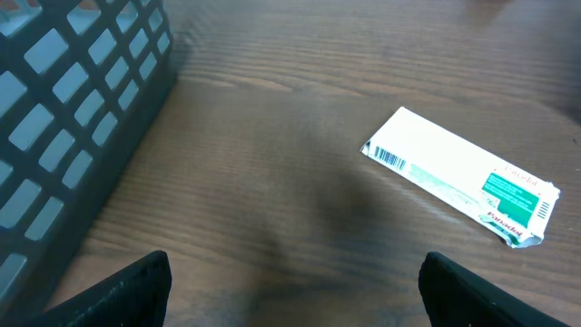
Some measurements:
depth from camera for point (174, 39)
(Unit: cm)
35.3 centimetres
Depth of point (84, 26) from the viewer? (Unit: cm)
18.0 centimetres
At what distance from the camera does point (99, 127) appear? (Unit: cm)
20.8 centimetres
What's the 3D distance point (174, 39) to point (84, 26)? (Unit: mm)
185 millimetres
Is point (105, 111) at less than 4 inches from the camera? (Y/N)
N
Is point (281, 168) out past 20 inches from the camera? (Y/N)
N
